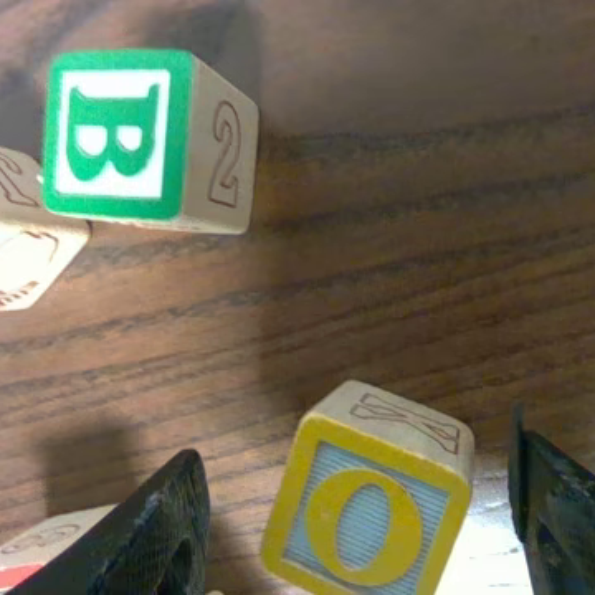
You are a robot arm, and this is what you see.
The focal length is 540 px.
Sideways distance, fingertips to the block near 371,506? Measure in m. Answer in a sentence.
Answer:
The side offset from the fingertips to the block near 371,506 works out to 0.004 meters right.
